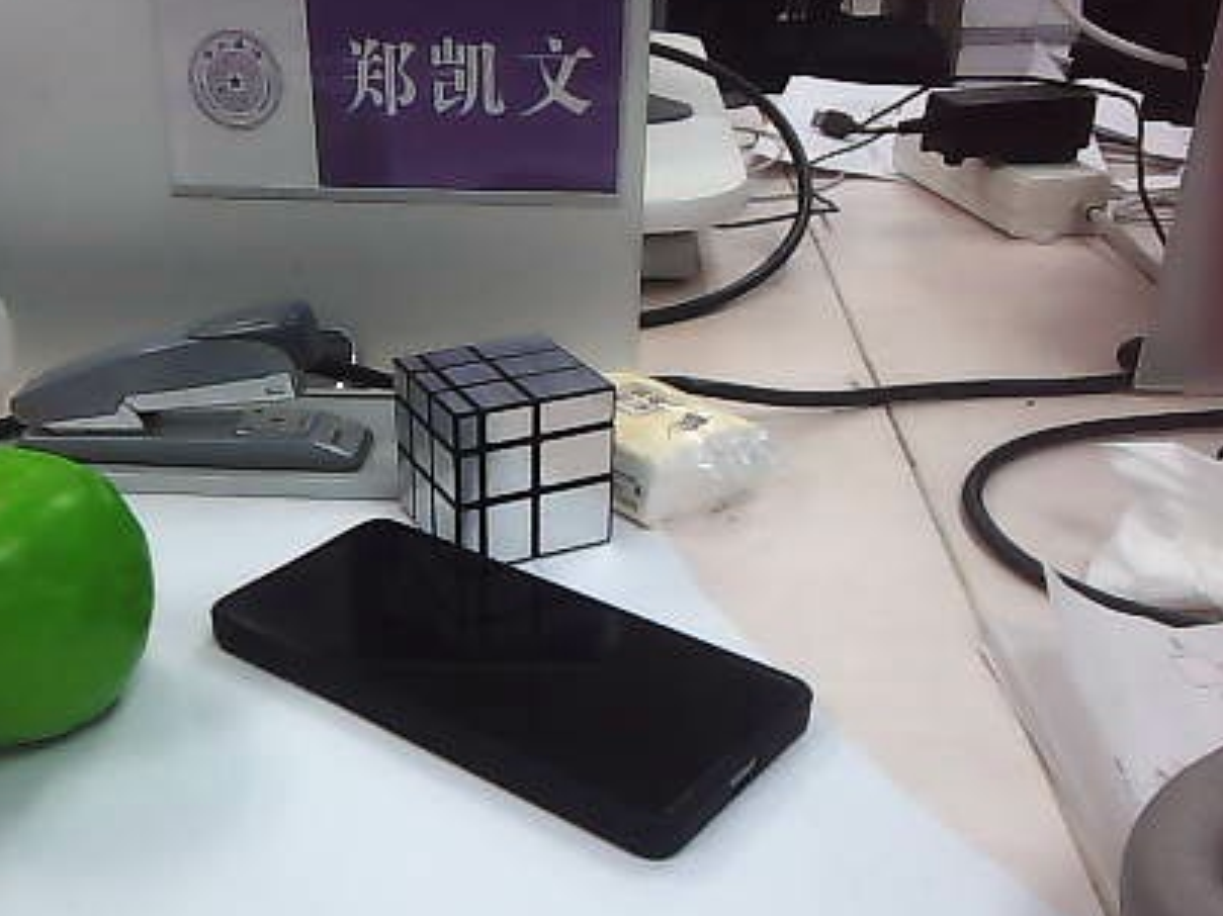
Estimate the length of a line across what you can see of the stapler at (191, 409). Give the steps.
Physical size ≈ 5.2 cm
Endpoints: (191, 329), (191, 468)
Size in the image = 468 - 329 = 139 px
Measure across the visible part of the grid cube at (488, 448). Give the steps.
Physical size ≈ 7.4 cm
Endpoints: (399, 448), (611, 448)
Size in the image = 611 - 399 = 212 px
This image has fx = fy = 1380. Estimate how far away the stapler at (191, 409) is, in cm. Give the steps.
Depth = focal length × physical size / size in the image = 1380 × 5.2 / 139 = 51.6 cm
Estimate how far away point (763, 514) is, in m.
0.49
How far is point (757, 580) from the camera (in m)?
0.45
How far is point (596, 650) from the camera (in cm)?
39.2
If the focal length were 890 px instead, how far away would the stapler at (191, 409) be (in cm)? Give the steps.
Depth = focal length × physical size / size in the image = 890 × 5.2 / 139 = 33.3 cm
